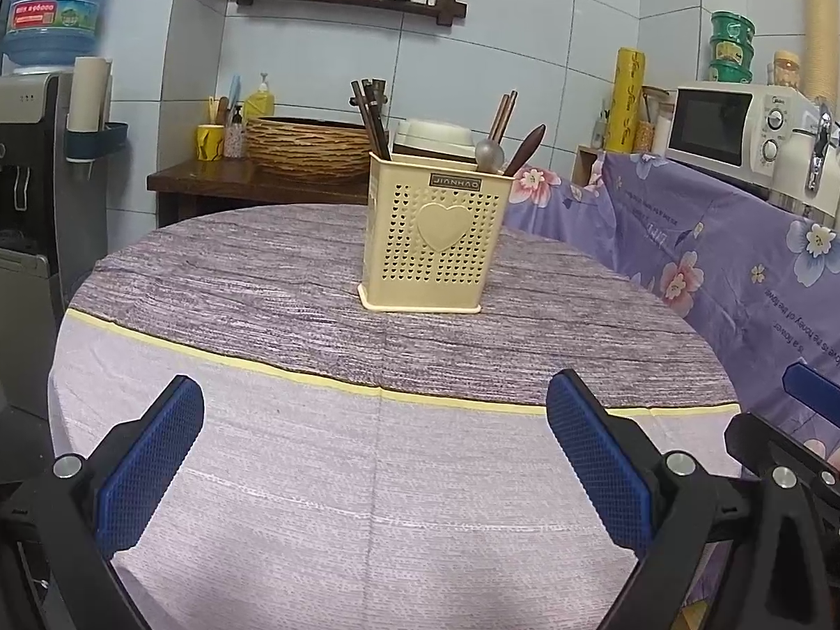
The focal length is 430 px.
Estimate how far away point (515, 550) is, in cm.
18.4
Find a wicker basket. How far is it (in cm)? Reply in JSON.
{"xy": [312, 149], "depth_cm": 96.7}
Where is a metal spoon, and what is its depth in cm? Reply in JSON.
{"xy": [490, 152], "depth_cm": 44.5}
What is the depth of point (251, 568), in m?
0.16
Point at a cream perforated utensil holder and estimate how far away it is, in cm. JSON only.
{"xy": [430, 236], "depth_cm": 42.2}
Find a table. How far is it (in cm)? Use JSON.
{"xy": [375, 518], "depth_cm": 20.3}
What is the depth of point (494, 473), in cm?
24.2
